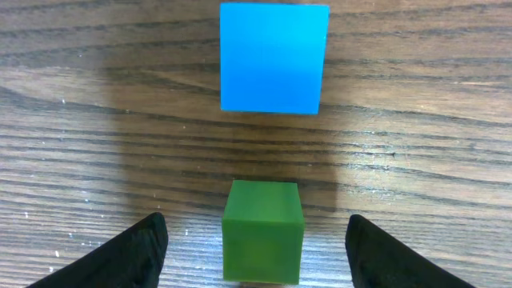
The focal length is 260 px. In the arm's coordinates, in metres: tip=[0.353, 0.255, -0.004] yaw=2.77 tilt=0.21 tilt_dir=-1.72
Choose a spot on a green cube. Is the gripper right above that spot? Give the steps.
Green cube: pixel (263, 228)
Spot straight below the gripper: (255, 227)
Offset right in the image ≈ 0.002 m
Offset up in the image ≈ 0.011 m
Image right, in the arm's axes = (cos(yaw), sin(yaw)) = (cos(2.77), sin(2.77)) = (-0.932, 0.363)
Image up, in the arm's axes = (-sin(yaw), cos(yaw)) = (-0.363, -0.932)
Move = offset right · image right + offset up · image up = 0.002 · (-0.932, 0.363) + 0.011 · (-0.363, -0.932) = (-0.006, -0.010) m
New position = tip + move = (0.353, 0.255) + (-0.006, -0.010) = (0.347, 0.245) m
Length of the move = √((-0.006)² + (-0.010)²) = 0.012 m
Lined up (within 0.02 m)? 0.012 < 0.02, so yes
